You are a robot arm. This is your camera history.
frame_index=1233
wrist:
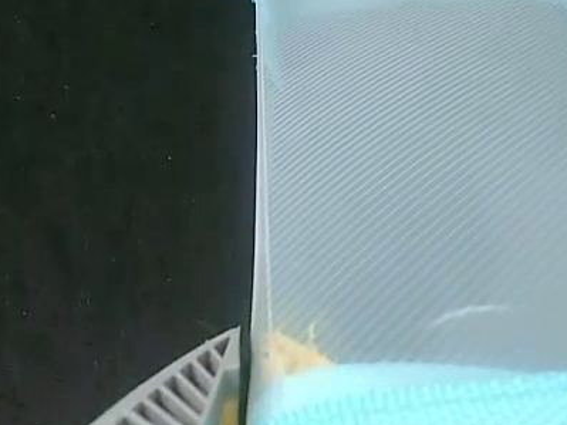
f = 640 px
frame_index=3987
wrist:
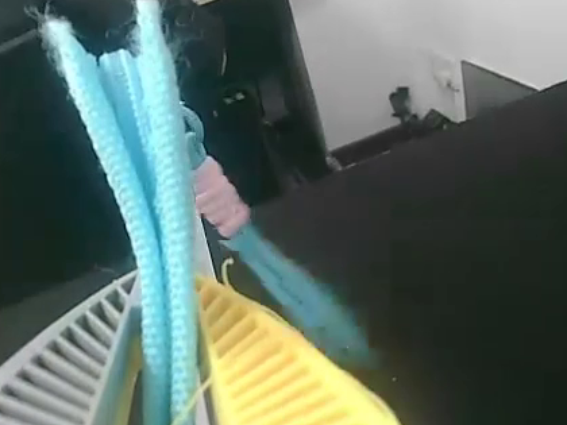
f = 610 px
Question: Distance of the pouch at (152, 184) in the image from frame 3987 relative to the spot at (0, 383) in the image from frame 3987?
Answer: approx 43mm

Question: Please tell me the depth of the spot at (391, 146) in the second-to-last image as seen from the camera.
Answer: 210mm or so.

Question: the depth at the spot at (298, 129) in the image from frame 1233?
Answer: I'd say 218mm.

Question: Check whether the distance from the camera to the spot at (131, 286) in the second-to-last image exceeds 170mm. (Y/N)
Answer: Y

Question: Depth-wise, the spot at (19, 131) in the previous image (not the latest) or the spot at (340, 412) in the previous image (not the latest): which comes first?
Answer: The spot at (340, 412) in the previous image (not the latest) is closest.

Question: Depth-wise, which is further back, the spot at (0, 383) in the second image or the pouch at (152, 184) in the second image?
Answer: That would be the pouch at (152, 184) in the second image.

